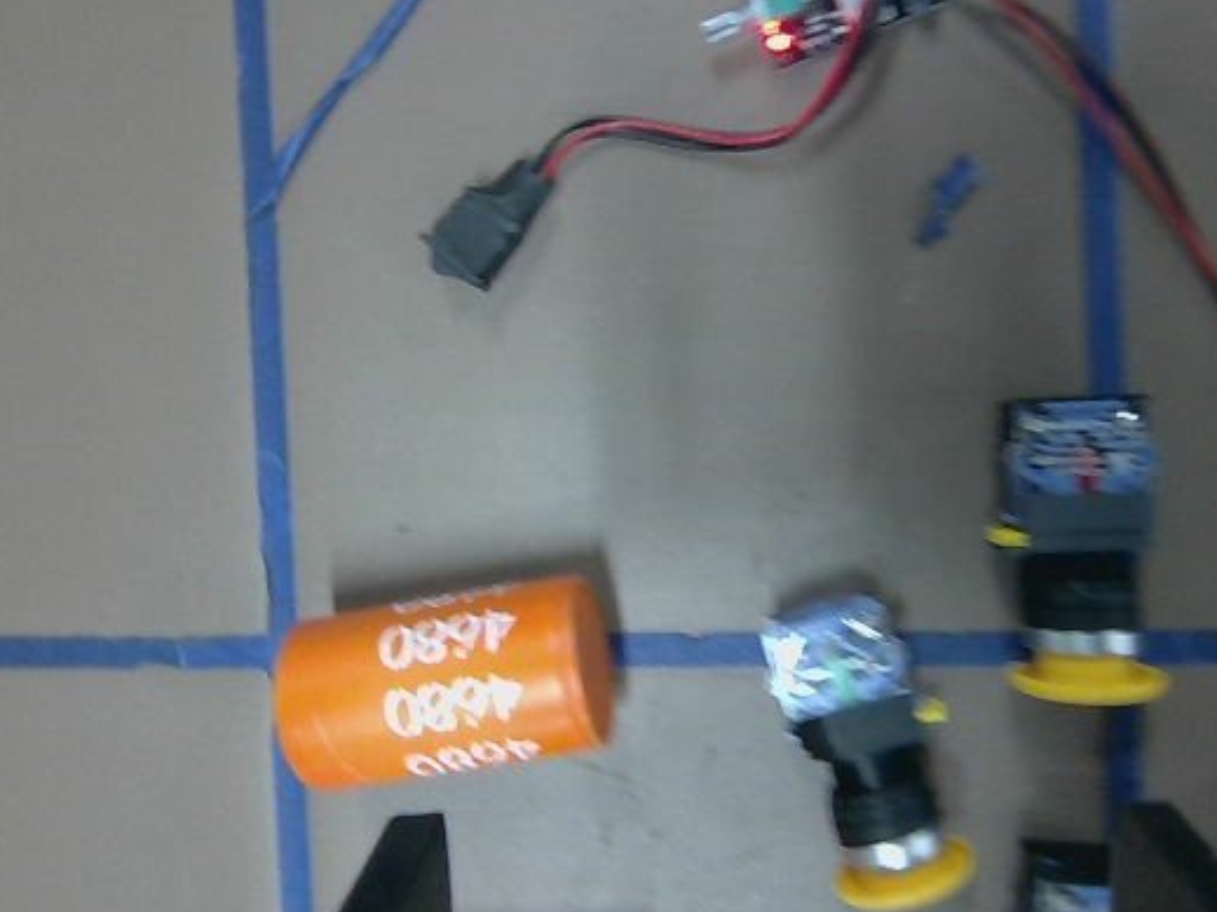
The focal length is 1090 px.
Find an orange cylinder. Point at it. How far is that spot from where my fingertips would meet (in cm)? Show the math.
Where the fingertips would meet: at (770, 832), depth ≈ 16.0 cm
Orange cylinder: at (458, 683), depth ≈ 27.5 cm
Ahead = object depth - fingertip depth = 27.5 - 16.0 = 11.5 cm
Right of the fingertips ≈ -7.0 cm
Down from the fingertips ≈ 0.3 cm
Distance = √(ahead² + right² + down²) = √(11.5² + (-7.0)² + 0.3²) = 13.5 cm
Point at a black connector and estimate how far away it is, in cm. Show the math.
Position in the image: (488, 216)
Opposite edges: (445, 276), (525, 163)
Apparent size = √((525 - 445)² + (276 - 163)²) = 138 px
True size ≈ 3.9 cm
Depth = focal length × true size / apparent size = 1090 × 3.9 / 138 = 30.8 cm
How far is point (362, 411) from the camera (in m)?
0.320
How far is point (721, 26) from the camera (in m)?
0.297
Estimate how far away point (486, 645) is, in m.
0.276
